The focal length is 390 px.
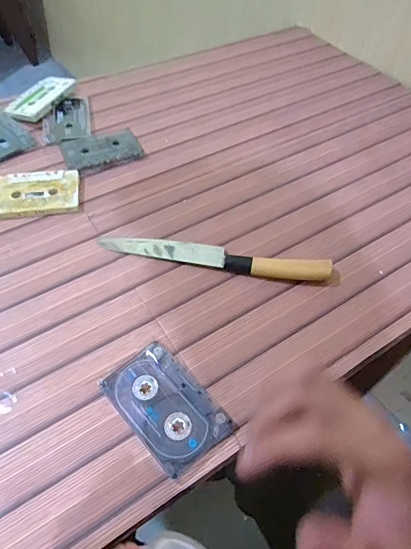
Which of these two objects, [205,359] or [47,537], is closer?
[47,537]

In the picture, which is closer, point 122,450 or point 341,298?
point 122,450

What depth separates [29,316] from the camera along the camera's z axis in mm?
372

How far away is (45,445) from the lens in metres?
0.30

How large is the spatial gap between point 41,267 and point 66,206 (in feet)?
0.28

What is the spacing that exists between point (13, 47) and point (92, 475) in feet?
8.90

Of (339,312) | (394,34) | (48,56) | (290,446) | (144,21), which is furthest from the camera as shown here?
(48,56)

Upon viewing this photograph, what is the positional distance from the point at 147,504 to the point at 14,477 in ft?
0.34

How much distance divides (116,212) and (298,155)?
25.0 centimetres

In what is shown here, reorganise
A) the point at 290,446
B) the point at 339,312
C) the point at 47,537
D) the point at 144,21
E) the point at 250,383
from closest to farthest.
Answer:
the point at 290,446
the point at 47,537
the point at 250,383
the point at 339,312
the point at 144,21

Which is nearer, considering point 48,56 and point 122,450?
point 122,450

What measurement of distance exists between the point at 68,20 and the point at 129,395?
81.51 inches

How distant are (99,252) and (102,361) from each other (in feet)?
0.42

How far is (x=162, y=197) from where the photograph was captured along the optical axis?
481mm

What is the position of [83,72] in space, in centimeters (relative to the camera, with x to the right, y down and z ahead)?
(-62.9, -103.9, 199.1)

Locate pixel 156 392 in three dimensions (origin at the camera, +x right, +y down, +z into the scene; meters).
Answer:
(-0.041, 0.099, 0.321)

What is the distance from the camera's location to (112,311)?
1.241 ft

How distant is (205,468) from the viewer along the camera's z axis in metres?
0.29

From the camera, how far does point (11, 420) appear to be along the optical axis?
308mm

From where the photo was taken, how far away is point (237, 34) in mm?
965

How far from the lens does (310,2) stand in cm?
76.3

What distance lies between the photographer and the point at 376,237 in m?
0.45

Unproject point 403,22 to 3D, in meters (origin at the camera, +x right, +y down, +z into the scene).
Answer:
(0.326, -0.415, 0.646)
